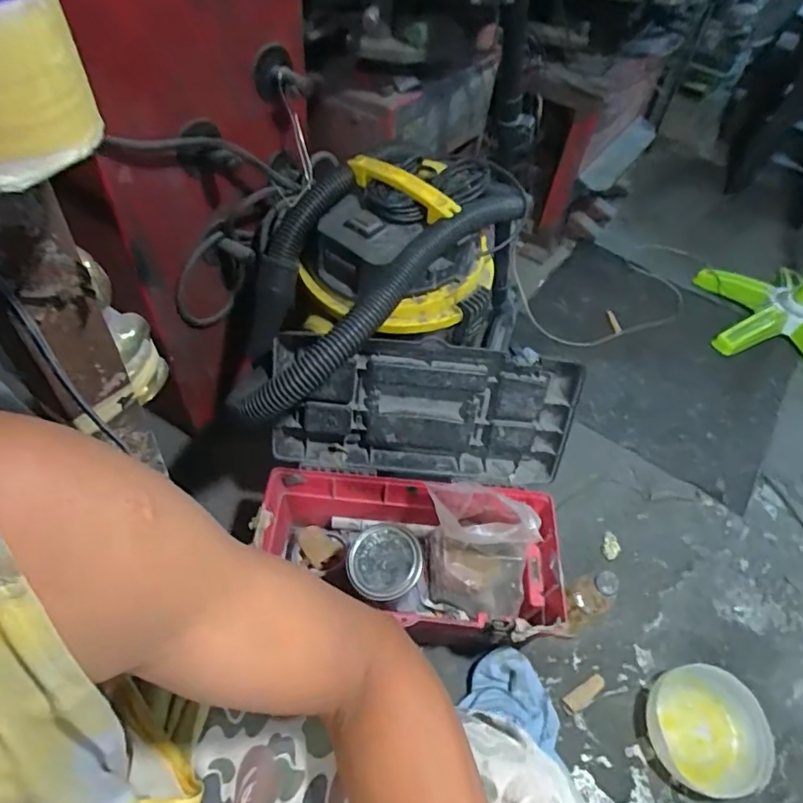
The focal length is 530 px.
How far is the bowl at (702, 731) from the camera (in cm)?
75.2
